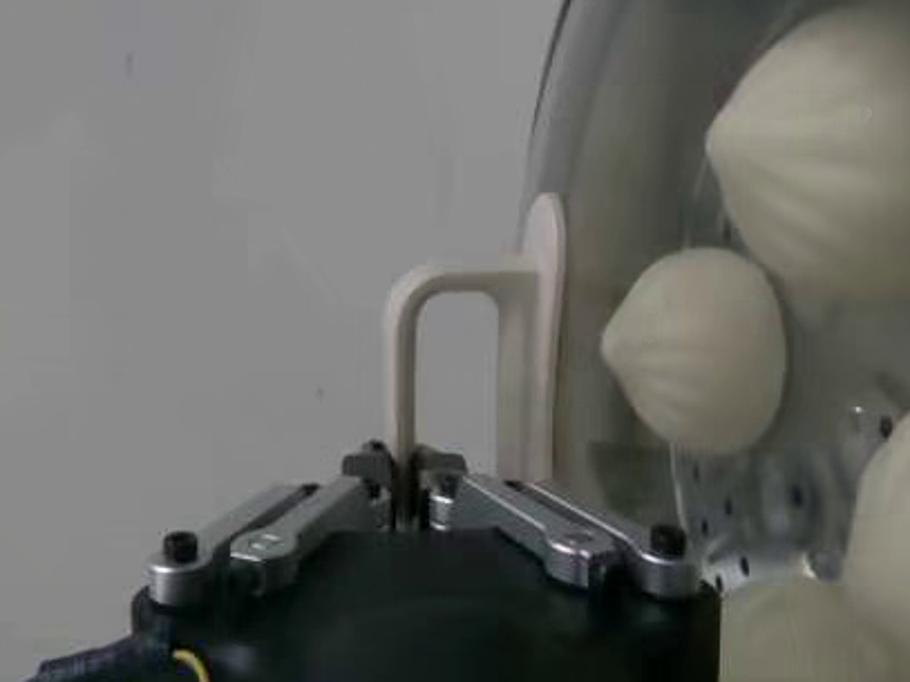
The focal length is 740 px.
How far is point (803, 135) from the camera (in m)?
0.179
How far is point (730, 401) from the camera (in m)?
0.255
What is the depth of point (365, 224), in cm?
50.8
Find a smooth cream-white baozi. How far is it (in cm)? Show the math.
Pixel: (696, 354)
Endpoints: (652, 264), (757, 439)
Size in pixels = sqrt((757 - 652)^2 + (439 - 264)^2) = 204 px
True size: about 7.3 cm
Distance = focal length * true size / size in pixels = 740 * 7.3 / 204 = 26.5 cm
